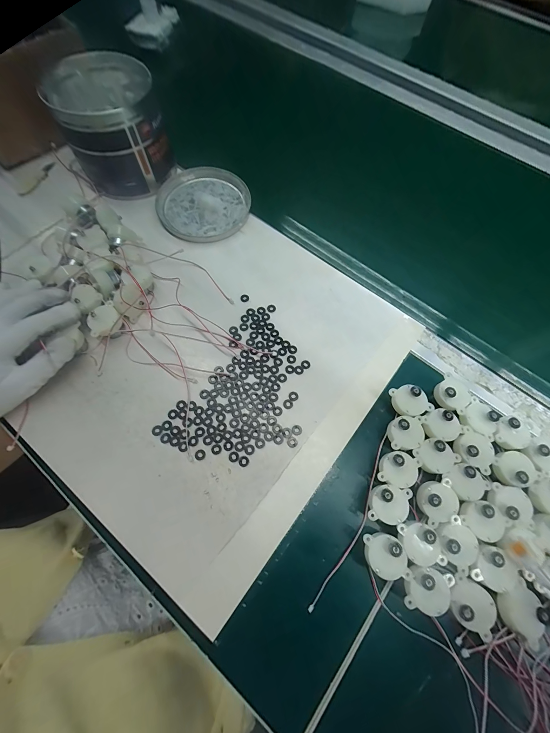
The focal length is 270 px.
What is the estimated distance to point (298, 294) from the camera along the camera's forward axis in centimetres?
34.6

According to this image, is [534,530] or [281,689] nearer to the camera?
[281,689]

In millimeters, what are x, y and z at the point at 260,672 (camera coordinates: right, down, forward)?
(-11, 242, 217)

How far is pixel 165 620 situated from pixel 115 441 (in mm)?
172

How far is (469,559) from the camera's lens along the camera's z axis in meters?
0.232

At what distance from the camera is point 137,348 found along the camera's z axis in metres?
0.314

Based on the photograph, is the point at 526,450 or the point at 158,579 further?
the point at 526,450

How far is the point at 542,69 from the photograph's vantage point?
71.4 cm

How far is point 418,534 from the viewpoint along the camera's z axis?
23.7 cm

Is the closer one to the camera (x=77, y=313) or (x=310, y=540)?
(x=310, y=540)

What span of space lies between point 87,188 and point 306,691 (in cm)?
61.1

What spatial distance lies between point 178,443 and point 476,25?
3.904 ft

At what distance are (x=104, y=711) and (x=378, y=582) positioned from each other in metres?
0.212

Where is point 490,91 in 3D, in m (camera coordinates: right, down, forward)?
(0.601, -0.769, 0.766)

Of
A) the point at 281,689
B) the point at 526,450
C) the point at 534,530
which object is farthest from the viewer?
the point at 526,450

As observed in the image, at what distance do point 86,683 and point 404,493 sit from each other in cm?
26.3

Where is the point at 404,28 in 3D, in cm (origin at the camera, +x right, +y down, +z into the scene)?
(33.2, -86.2, 70.0)

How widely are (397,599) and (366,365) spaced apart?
21.8 centimetres

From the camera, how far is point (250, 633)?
0.748 feet

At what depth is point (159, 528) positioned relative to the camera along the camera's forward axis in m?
0.253

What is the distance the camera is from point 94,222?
1.116 ft

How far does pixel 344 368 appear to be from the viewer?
313 millimetres

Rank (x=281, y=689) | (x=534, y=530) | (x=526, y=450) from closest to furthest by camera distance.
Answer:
(x=281, y=689)
(x=534, y=530)
(x=526, y=450)
